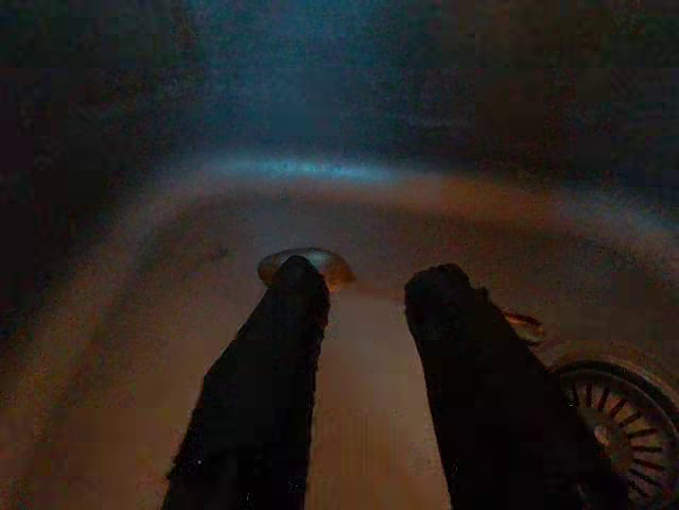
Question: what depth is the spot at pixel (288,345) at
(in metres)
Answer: 0.068 metres

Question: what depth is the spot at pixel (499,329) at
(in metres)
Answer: 0.072 metres

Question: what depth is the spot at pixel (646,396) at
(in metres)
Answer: 0.249 metres

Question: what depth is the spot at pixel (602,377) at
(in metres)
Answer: 0.255 metres

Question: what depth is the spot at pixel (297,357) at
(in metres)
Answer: 0.068 metres

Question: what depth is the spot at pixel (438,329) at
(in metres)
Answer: 0.082 metres

